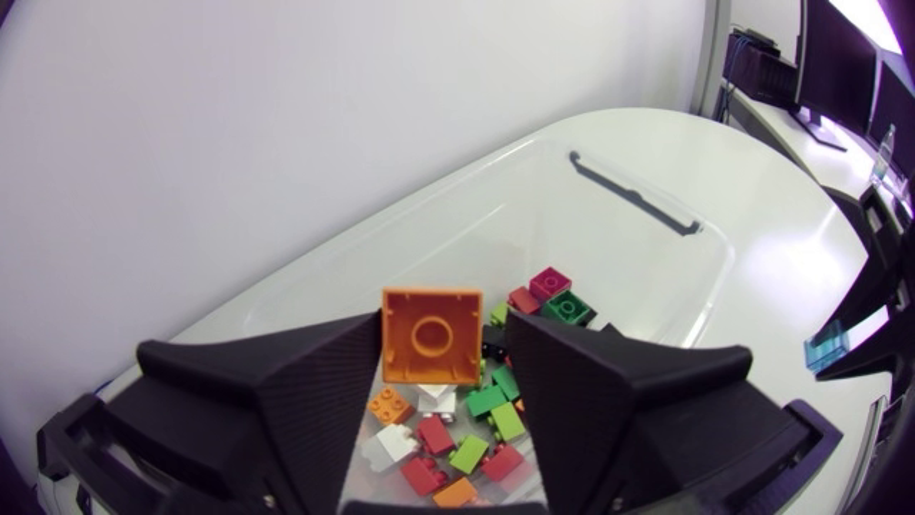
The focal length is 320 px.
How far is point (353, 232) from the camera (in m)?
0.48
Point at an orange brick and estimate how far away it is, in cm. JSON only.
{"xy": [431, 321], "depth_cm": 9.8}
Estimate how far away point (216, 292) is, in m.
0.40
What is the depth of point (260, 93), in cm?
31.3
